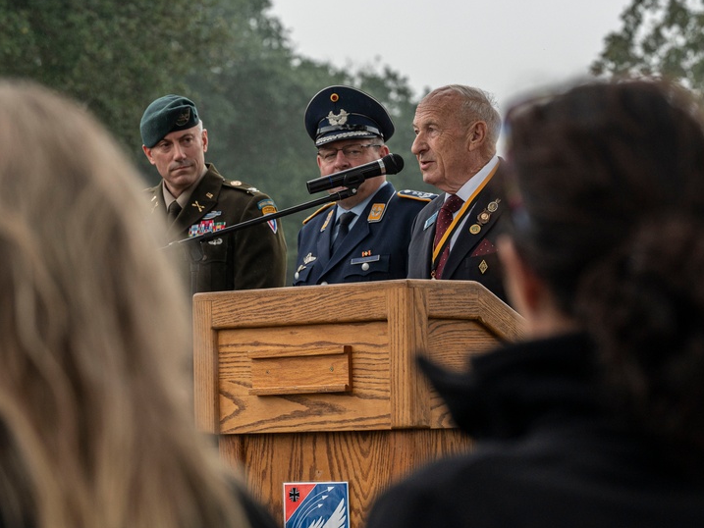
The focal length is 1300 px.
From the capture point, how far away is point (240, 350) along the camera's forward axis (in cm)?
377

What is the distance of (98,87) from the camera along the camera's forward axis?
18.7 meters

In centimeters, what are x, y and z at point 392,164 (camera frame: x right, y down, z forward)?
(13, -33, 434)

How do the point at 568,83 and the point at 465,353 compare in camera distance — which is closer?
the point at 568,83

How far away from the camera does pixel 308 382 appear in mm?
3599

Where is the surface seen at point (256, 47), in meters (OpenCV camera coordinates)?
(-2.91, -6.62, 39.66)

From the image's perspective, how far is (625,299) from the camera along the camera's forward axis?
1.32 meters

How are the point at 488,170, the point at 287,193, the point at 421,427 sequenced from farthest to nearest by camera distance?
the point at 287,193, the point at 488,170, the point at 421,427

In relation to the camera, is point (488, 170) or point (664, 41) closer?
point (488, 170)

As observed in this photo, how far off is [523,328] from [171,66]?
1667 centimetres

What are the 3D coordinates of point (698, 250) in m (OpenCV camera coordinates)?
(0.35, -0.01, 1.33)

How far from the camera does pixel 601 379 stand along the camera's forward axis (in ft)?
4.43

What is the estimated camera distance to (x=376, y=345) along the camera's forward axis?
3.54m

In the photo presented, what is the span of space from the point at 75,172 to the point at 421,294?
2.16 m

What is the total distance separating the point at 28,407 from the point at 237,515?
270 millimetres

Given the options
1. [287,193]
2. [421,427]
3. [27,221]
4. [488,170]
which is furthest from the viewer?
[287,193]

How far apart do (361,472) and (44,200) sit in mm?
2308

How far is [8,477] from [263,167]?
37.2m

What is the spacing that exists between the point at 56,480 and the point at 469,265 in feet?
12.0

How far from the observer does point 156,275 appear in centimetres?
142

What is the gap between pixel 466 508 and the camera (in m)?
1.31

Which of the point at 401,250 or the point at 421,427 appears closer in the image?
the point at 421,427

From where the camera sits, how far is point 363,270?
5.76 metres
